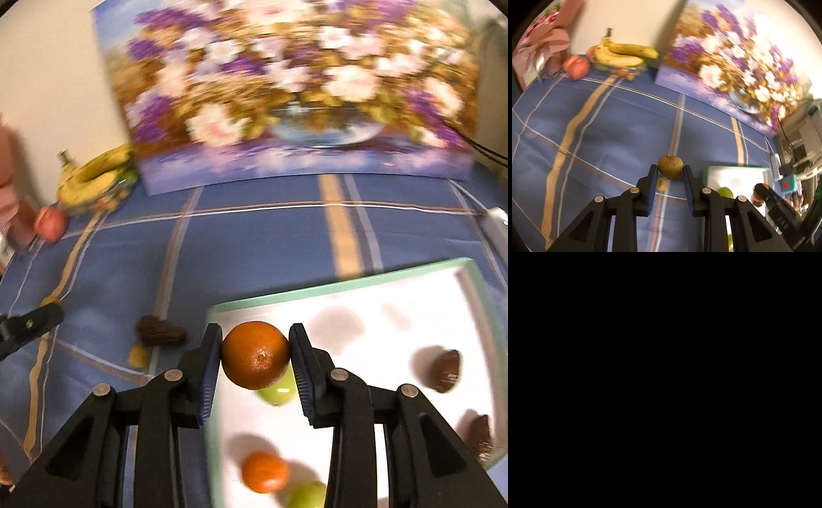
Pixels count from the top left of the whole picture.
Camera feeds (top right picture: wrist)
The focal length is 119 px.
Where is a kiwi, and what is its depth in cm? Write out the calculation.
Pixel: (670, 166)
Edges: (667, 178), (673, 155)
Size in the image = √((673 − 667)² + (178 − 155)²) = 24 px
Physical size ≈ 2.4 cm
Distance = focal length × physical size / size in the image = 119 × 2.4 / 24 = 11.9 cm
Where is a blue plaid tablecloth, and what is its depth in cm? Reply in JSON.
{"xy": [609, 120], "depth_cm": 23.2}
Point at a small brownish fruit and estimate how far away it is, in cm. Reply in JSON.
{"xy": [662, 184], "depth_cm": 19.3}
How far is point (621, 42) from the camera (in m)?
0.283
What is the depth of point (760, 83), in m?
0.270
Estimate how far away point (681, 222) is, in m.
0.182
